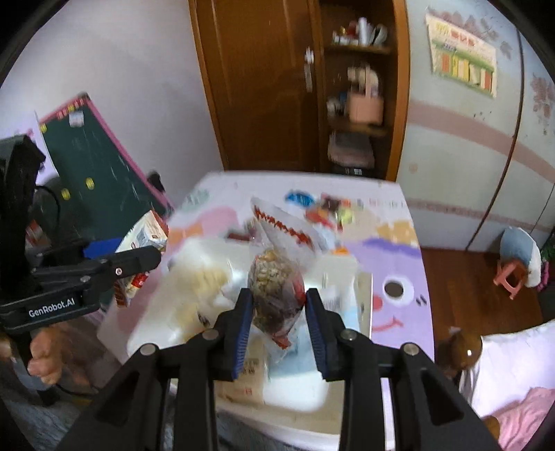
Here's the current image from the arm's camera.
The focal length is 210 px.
Comparing the point at 232,388 and the tray at 156,323, the more distant object is the tray at 156,323.
Along the camera's viewing axis, the point at 205,291 is 338mm out.
The distance from the camera to the point at 288,186 comes out to 606mm.
From the camera's viewpoint, the farther of the point at 347,64 and the point at 118,343 is the point at 347,64.
Measured from the camera, the point at 393,170 is 873mm away.
